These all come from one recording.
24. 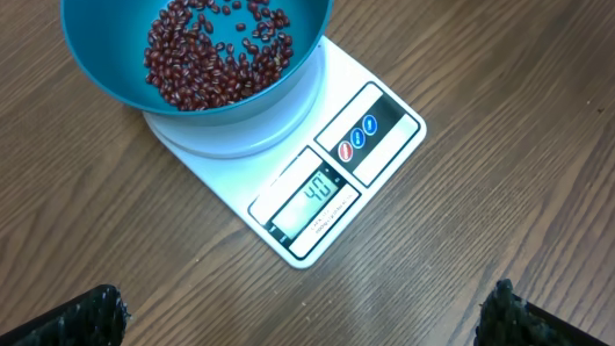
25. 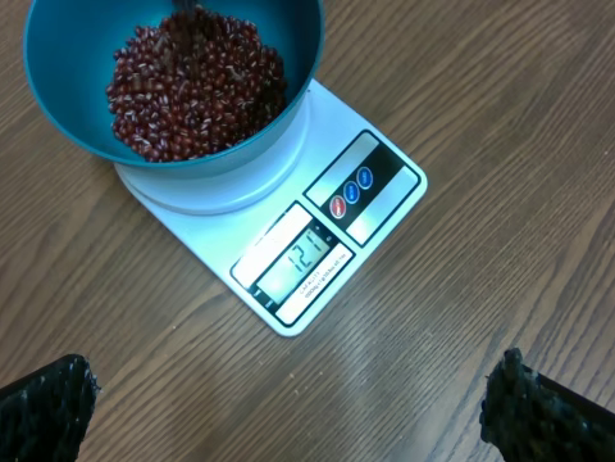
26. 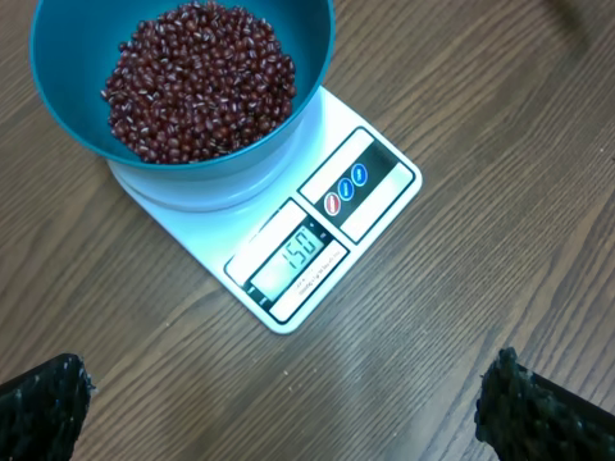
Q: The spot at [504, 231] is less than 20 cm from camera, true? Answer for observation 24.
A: No
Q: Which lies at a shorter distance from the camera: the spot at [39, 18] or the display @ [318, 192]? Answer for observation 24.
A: The display @ [318, 192]
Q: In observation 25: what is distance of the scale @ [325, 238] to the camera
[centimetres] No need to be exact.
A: 28 cm
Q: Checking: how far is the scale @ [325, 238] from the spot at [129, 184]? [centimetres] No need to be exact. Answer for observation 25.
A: 14 cm
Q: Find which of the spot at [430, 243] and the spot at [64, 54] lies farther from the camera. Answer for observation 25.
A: The spot at [430, 243]
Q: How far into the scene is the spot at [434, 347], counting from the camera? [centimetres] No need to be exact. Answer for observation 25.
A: 28 cm
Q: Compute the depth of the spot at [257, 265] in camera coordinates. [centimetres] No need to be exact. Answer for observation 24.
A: 29 cm
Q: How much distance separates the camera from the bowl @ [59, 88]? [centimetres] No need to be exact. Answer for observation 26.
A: 24 cm
